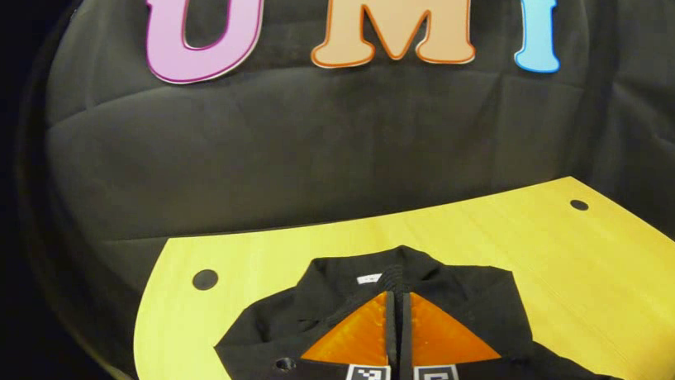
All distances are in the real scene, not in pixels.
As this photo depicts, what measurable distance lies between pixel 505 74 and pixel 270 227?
0.661 m

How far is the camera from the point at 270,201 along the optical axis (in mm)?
556

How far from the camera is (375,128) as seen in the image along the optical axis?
0.498 metres

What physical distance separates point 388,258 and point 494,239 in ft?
0.711

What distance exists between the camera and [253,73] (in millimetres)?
427

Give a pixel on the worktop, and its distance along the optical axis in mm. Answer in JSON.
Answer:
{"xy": [534, 263], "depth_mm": 352}

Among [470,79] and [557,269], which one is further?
[470,79]

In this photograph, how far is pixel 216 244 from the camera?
1.575 ft

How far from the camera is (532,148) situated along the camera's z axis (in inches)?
20.85

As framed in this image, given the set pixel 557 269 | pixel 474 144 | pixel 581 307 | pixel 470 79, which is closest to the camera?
pixel 581 307

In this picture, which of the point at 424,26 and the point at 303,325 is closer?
the point at 303,325

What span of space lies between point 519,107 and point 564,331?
54.1 centimetres

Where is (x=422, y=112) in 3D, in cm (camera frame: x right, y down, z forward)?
(16.6, -17.7, 48.5)

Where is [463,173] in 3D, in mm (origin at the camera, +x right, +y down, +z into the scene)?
(296, -44, 570)

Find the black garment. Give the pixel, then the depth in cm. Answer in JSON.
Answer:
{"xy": [335, 304], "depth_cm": 33.1}

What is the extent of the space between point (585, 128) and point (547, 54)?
0.294 metres

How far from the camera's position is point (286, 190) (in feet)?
1.800

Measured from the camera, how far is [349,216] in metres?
0.601

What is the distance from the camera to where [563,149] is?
21.05 inches
